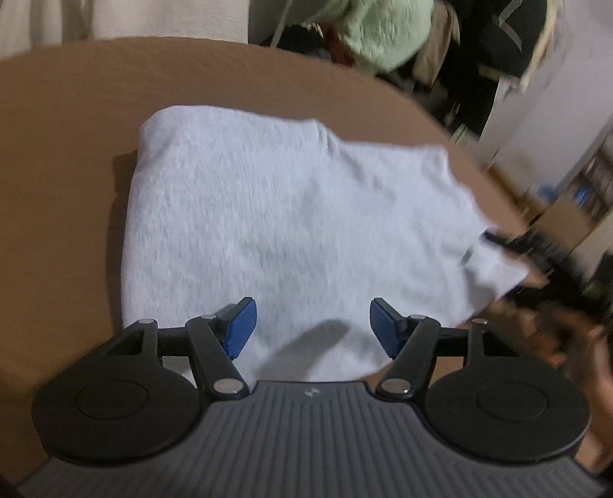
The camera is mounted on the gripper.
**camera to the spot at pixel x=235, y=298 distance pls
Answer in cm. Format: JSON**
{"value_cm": 15.4}

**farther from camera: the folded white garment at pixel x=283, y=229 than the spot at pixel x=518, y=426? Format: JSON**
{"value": true}

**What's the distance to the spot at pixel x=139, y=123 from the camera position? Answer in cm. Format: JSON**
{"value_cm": 24.1}

